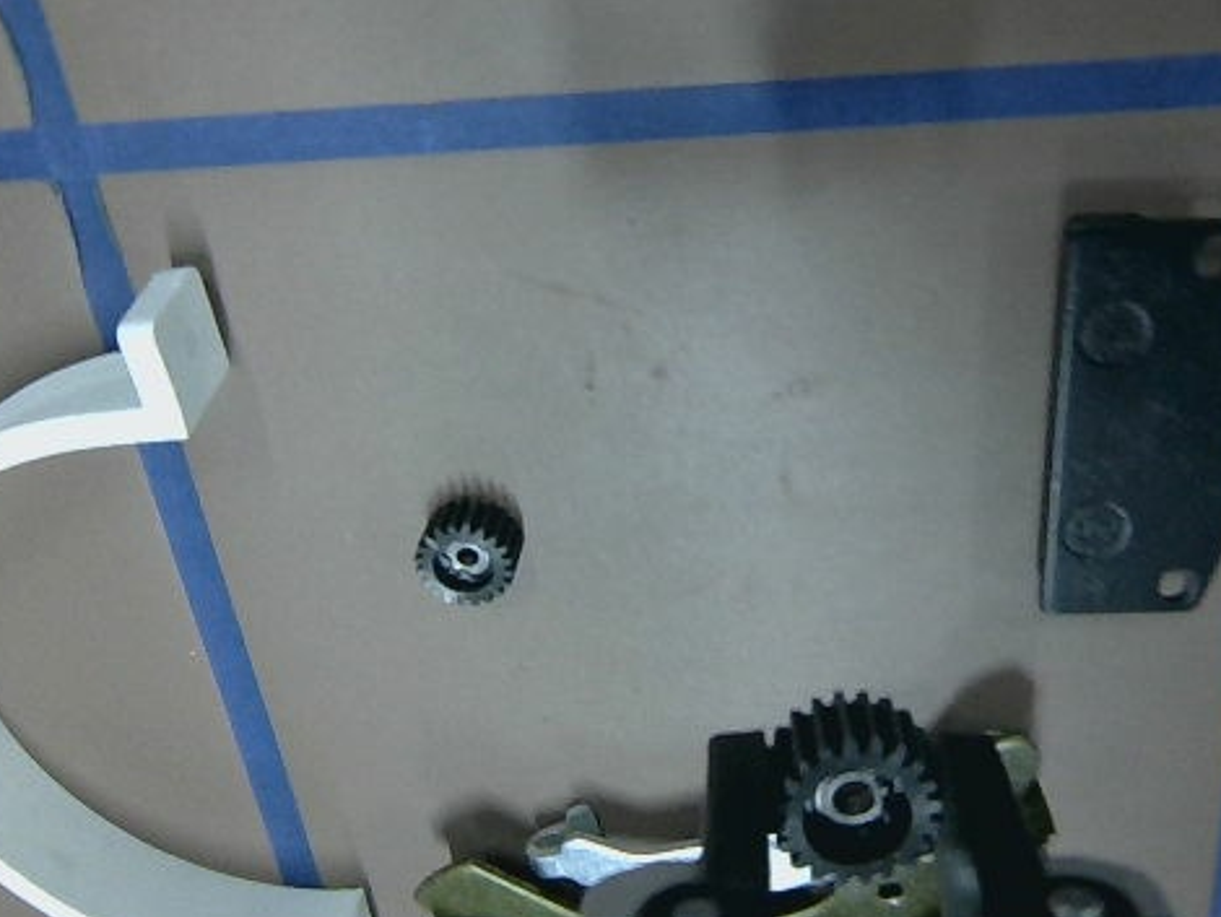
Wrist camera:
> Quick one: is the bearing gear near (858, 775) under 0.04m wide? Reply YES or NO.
YES
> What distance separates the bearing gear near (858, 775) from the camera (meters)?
0.148m
